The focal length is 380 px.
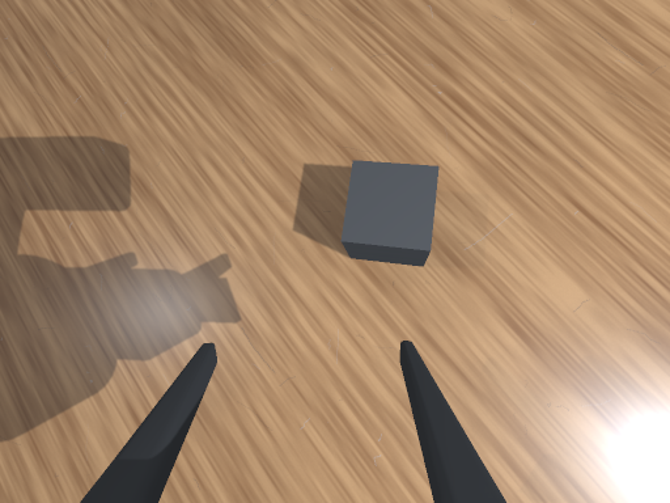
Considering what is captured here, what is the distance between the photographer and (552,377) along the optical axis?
0.18m

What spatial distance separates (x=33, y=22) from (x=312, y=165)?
25.4 cm

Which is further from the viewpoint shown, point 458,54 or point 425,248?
point 458,54

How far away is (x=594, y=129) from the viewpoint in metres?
0.21

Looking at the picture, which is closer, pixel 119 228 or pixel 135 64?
pixel 119 228

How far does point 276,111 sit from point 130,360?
0.566 feet

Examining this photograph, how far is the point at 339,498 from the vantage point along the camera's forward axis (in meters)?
0.19

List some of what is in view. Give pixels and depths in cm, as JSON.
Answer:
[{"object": "cube", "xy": [390, 212], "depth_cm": 17.1}]

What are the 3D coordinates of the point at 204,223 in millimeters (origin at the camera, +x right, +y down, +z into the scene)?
(-79, -17, 229)

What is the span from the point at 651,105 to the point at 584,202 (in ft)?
0.22

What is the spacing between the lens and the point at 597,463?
17.3cm

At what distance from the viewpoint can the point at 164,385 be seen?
0.21 metres

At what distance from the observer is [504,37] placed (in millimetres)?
225

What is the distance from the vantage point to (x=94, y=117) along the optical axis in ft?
0.85

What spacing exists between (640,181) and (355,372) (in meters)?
0.18

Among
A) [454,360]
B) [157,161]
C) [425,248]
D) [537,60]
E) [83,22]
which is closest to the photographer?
[425,248]

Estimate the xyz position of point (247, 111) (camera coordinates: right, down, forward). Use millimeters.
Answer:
(-56, -89, 241)

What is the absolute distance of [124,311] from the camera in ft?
0.73
